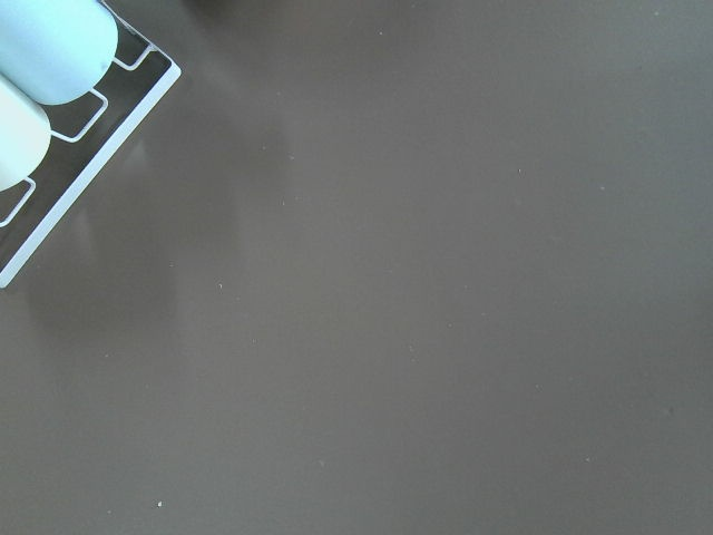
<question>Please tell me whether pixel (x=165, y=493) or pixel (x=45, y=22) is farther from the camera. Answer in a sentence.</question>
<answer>I think pixel (x=165, y=493).</answer>
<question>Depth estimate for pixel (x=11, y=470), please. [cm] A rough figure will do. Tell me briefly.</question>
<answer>About 39 cm from the camera.</answer>
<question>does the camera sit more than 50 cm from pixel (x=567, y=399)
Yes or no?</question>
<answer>No</answer>
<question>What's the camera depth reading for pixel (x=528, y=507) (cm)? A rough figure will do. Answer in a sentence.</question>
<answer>Its depth is about 35 cm.</answer>
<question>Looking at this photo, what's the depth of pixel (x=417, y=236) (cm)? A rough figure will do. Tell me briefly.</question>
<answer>Roughly 38 cm from the viewpoint.</answer>
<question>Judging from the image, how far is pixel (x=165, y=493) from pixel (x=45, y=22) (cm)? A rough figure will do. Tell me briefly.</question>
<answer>Close to 32 cm.</answer>
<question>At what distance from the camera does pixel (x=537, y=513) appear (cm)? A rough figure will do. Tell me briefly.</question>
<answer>35 cm, roughly.</answer>
